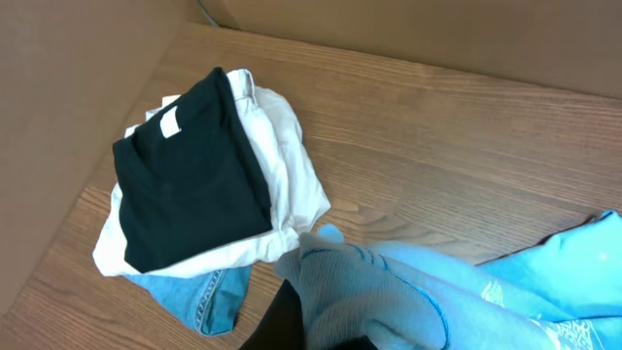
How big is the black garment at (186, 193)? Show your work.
Real size ≈ 19.2 cm
Opposite edges: (158, 113), (206, 250)
Size in pixels = √((206 − 158)² + (250 − 113)²) = 145 px
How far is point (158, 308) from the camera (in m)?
0.454
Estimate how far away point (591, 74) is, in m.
0.403
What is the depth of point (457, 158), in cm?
44.1
